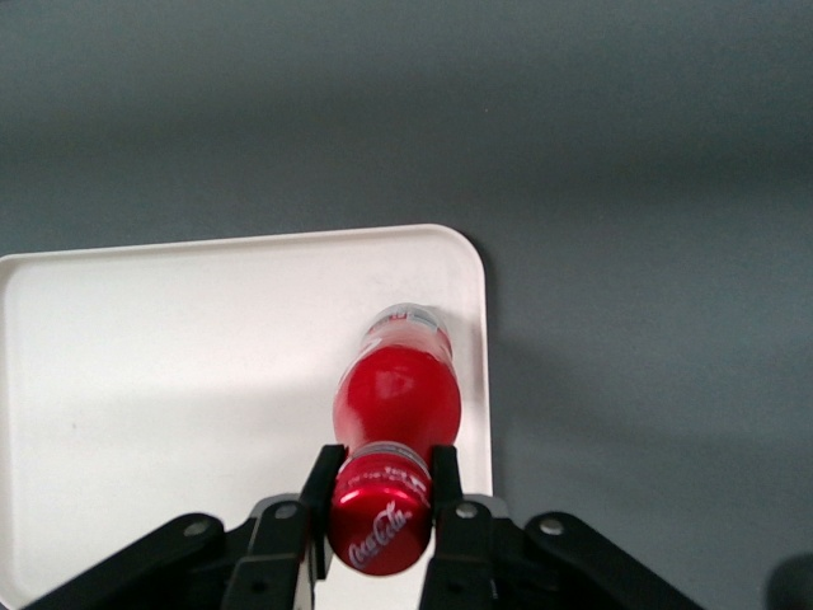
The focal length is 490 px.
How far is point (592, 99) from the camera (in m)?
0.29
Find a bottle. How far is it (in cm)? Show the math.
Position in the image: (396, 403)
Edges: (337, 437), (453, 441)
Span in pixels = √((453 - 337)² + (441 - 437)²) = 116 px
True span ≈ 3.9 cm
Distance from the camera = focal length · true span / span in pixels = 490 · 3.9 / 116 = 16.5 cm
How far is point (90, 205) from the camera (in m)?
0.35
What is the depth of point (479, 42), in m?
0.30
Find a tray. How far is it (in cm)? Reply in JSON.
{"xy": [170, 371], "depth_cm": 33.9}
